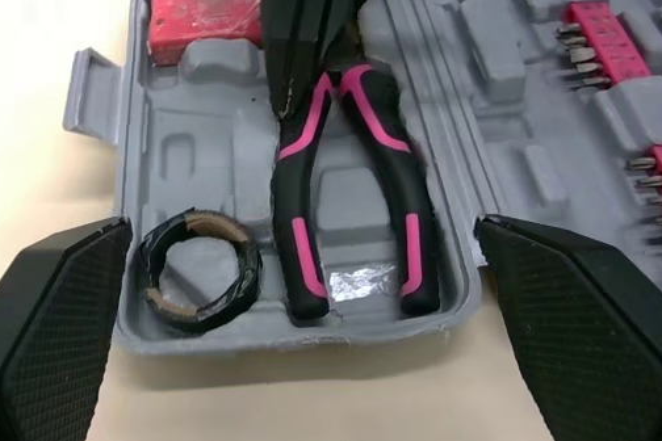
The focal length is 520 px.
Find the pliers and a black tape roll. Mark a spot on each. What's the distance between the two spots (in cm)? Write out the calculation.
Pliers: at (364, 89), depth ≈ 20.5 cm
Black tape roll: at (195, 223), depth ≈ 18.8 cm
Gap across the image ≈ 8.3 cm
Depth gap = 20.5 - 18.8 = 1.7 cm
Straight-line distance = sqrt(gap across the image^2 + depth gap^2) = sqrt(8.3^2 + 1.7^2) = 8.5 cm
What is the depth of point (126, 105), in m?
0.212
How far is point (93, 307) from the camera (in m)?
0.082
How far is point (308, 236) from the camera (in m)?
0.178
